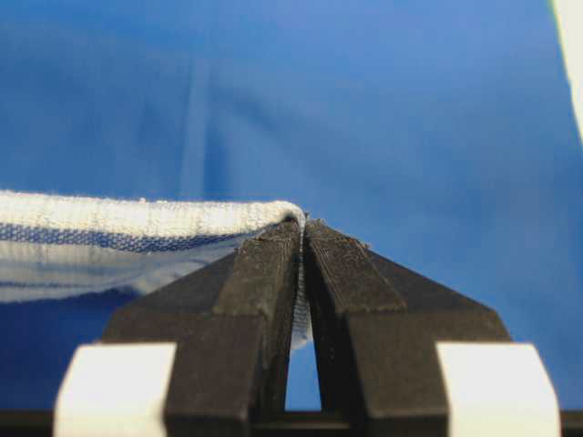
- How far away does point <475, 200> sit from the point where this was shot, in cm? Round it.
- around 35 centimeters
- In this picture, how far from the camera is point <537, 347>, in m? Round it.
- around 0.32 meters
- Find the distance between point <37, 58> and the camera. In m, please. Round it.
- around 0.31 meters
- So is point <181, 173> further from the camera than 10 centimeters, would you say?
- yes
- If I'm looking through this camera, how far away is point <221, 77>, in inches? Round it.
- around 13 inches
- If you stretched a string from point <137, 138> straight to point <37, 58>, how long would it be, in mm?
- around 69 millimeters
